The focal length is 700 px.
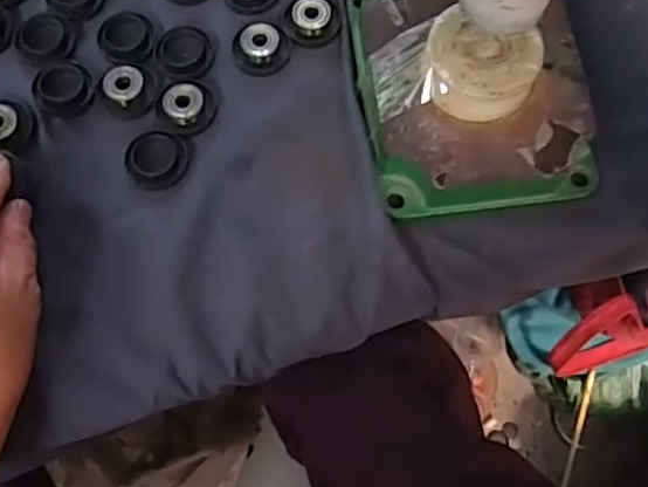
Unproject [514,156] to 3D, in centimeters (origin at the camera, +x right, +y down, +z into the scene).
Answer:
(9.5, -4.3, 34.6)

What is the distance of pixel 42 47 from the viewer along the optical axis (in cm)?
40.3

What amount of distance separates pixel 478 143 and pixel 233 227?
134mm

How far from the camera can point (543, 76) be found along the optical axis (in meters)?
0.358

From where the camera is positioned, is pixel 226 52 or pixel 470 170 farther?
pixel 226 52

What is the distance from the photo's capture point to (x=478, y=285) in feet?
1.189

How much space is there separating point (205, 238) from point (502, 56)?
0.576ft

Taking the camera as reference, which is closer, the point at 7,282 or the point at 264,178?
the point at 7,282

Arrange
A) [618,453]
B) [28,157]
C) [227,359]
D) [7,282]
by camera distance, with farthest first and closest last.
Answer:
[618,453] > [28,157] > [227,359] > [7,282]

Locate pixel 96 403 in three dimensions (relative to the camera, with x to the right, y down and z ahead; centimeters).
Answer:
(-11.1, 7.8, 34.0)

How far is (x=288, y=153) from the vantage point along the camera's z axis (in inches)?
15.12

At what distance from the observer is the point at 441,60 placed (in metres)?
0.338

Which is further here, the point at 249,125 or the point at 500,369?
the point at 500,369

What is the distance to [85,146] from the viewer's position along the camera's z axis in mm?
387

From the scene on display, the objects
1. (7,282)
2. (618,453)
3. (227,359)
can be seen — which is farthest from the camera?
(618,453)

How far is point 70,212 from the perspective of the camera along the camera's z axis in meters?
0.373

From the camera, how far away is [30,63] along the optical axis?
1.317ft

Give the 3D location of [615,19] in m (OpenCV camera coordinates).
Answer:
(0.170, -0.130, 0.404)

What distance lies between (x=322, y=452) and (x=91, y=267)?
0.554 ft

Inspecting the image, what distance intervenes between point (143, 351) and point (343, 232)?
118mm

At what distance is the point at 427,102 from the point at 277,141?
8.6 centimetres

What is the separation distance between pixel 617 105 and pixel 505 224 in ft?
0.318

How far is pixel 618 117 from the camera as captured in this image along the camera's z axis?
1.262 feet
